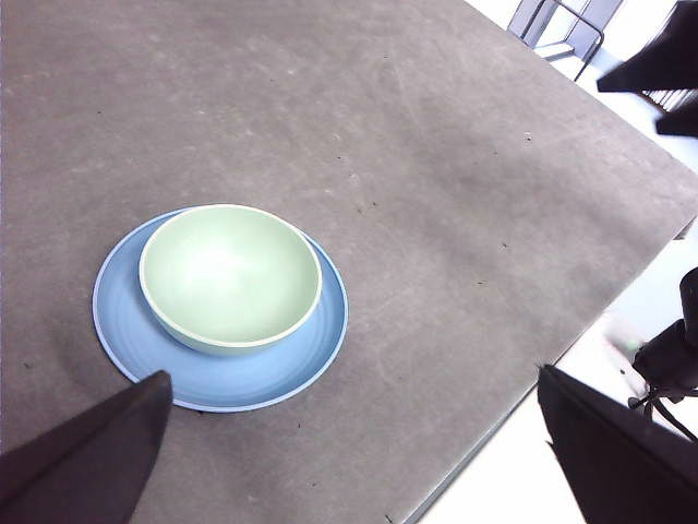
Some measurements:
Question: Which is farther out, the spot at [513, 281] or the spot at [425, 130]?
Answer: the spot at [425, 130]

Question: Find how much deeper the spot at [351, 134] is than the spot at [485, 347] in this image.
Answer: 15.4 cm

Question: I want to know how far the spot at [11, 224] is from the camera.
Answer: 41.8 cm

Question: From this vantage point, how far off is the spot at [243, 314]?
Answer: 42.5 cm

